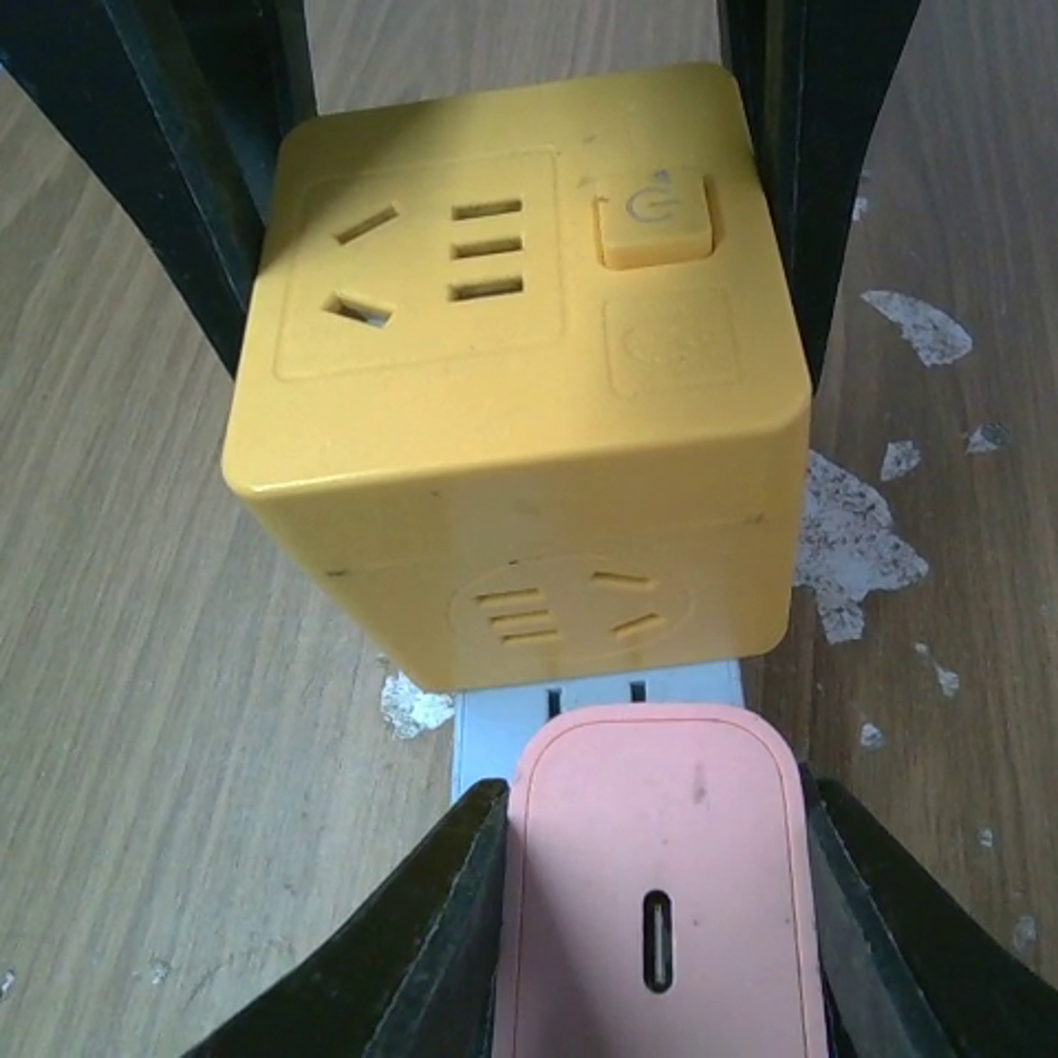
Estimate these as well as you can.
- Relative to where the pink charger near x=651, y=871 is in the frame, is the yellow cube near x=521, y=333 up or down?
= up
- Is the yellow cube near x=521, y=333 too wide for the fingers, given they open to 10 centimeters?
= No.
